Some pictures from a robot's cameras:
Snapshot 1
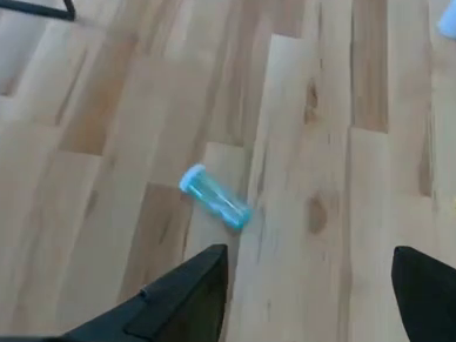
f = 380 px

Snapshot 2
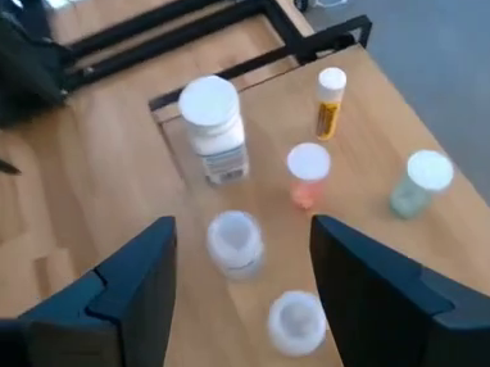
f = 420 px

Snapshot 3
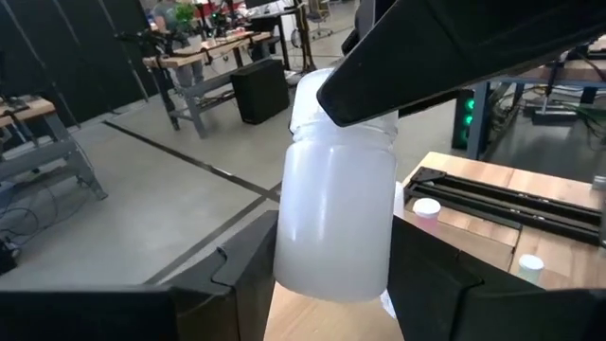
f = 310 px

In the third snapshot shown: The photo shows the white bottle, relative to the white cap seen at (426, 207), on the left.
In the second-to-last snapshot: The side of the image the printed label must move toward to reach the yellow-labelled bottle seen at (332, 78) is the right.
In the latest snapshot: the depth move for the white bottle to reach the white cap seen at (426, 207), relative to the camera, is farther
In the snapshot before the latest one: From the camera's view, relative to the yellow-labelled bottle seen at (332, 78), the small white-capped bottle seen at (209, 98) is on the left.
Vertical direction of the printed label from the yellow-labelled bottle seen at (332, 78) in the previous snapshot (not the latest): down
